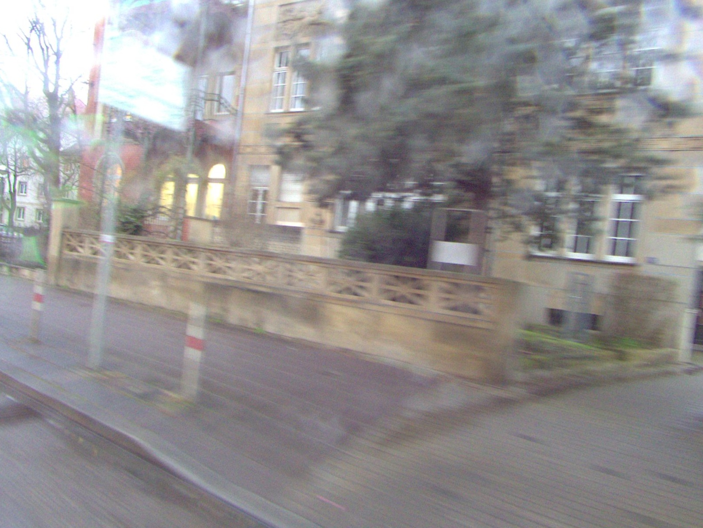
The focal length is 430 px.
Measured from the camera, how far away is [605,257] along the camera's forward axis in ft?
34.8

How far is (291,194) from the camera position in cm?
1500

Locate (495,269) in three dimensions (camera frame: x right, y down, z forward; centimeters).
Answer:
(389, 15, 1173)

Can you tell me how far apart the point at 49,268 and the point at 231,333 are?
6227mm

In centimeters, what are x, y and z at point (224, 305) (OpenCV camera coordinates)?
(-237, 75, 807)

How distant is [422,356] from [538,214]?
10.3ft

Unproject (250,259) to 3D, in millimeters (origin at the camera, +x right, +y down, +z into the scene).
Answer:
(-1860, -77, 7947)

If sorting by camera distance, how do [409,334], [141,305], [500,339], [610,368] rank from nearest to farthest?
1. [500,339]
2. [409,334]
3. [610,368]
4. [141,305]

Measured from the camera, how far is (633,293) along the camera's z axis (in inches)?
371

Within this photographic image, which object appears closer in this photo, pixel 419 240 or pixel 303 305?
pixel 303 305

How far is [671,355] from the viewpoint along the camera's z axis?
31.4ft

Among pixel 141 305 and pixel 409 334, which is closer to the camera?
pixel 409 334

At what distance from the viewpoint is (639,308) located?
9.64m

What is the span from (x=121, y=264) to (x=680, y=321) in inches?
492

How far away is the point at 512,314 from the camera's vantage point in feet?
19.1

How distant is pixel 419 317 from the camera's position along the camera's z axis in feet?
21.0

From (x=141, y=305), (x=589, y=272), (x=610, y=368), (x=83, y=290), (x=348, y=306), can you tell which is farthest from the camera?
(x=589, y=272)

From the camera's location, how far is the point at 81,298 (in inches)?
360

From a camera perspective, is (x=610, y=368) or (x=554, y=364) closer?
(x=554, y=364)

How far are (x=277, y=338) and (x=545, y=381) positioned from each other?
4.26 metres

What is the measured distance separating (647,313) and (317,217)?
26.7 feet

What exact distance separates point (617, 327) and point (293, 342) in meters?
6.57

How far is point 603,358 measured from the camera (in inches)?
301
